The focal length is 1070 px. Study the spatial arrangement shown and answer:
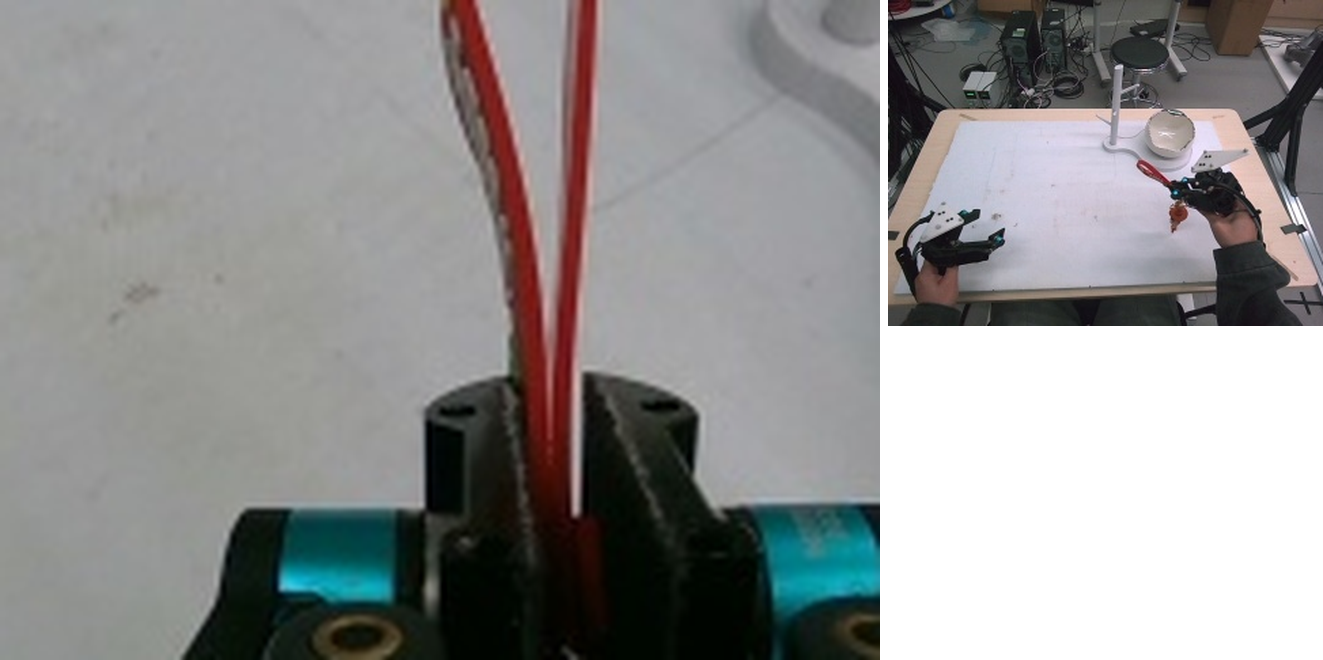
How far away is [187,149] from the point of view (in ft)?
1.04

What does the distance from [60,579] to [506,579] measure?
19.0 centimetres

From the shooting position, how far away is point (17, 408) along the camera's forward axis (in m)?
0.26

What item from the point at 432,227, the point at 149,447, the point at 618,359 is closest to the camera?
the point at 149,447

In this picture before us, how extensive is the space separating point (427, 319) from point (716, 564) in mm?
214

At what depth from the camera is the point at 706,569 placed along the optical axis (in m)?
0.08

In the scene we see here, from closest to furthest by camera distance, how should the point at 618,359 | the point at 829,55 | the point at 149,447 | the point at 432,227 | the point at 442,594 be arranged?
the point at 442,594 < the point at 149,447 < the point at 618,359 < the point at 432,227 < the point at 829,55

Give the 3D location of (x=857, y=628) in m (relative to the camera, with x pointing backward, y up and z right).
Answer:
(-0.070, -0.020, 0.028)

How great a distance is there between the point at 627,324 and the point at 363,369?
73 mm

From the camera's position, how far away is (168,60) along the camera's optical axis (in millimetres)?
340

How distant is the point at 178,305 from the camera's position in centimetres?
28.5

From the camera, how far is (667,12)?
0.37 m

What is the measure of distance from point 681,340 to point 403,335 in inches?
2.98

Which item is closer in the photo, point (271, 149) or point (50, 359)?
point (50, 359)

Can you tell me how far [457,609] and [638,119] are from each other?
0.920 ft

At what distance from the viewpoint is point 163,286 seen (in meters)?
0.29

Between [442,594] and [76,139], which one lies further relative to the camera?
[76,139]

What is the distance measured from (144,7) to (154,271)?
0.11 meters

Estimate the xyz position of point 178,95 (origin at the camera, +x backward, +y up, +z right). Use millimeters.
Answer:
(-330, 71, -79)

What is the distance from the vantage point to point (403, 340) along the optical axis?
0.929 feet

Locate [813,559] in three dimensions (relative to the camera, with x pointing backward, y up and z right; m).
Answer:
(-0.081, -0.018, 0.029)

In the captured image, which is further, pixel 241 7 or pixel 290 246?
pixel 241 7

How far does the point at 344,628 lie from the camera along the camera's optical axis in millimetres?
70
